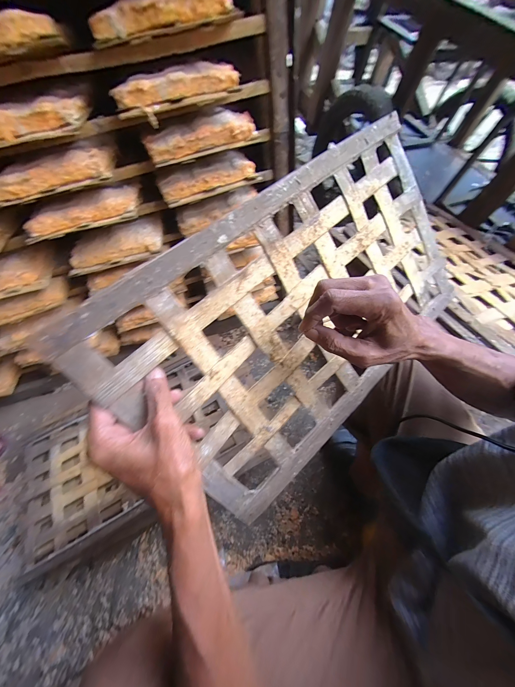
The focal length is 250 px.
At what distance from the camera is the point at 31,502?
604 millimetres

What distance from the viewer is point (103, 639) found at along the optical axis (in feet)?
1.776

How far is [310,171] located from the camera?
0.306m

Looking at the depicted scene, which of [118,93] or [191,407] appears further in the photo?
[118,93]

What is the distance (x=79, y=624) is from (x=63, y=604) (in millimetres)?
70

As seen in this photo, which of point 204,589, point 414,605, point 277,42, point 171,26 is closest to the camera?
point 204,589

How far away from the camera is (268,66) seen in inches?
18.66

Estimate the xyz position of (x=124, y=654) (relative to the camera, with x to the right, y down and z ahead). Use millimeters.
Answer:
(-129, 303, 239)

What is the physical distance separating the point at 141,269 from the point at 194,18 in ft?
1.532

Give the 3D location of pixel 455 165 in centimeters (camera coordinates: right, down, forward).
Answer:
(95.8, -86.0, 119.1)

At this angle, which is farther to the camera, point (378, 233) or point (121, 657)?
point (378, 233)

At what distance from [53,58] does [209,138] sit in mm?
249

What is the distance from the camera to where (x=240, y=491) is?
0.317m

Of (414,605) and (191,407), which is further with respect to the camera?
(414,605)

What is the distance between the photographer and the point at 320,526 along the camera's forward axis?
636 mm

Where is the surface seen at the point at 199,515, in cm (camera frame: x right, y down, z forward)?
(-5.1, 15.1, 21.6)

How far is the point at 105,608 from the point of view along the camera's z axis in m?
0.576

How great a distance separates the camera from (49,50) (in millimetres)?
365

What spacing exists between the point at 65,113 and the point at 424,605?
2.909 ft

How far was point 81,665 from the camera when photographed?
0.526m

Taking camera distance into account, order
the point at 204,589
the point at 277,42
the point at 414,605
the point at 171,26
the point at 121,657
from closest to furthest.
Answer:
the point at 204,589 < the point at 121,657 < the point at 414,605 < the point at 171,26 < the point at 277,42

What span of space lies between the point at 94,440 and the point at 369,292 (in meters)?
0.275

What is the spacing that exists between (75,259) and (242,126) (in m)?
0.474
